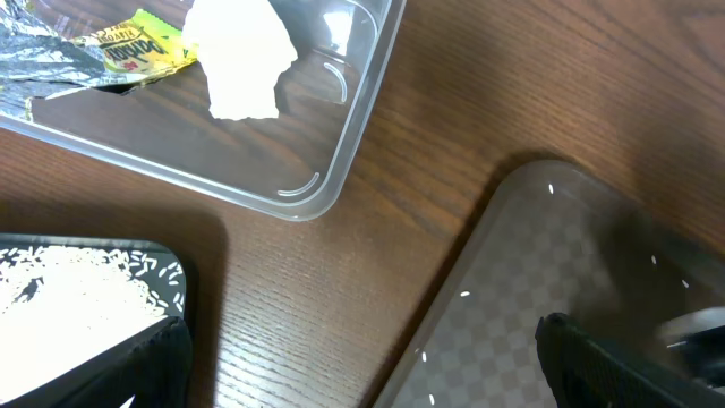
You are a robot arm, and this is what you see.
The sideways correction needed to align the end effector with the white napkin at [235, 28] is 7.8 cm left.
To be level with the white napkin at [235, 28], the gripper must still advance 17.4 cm.
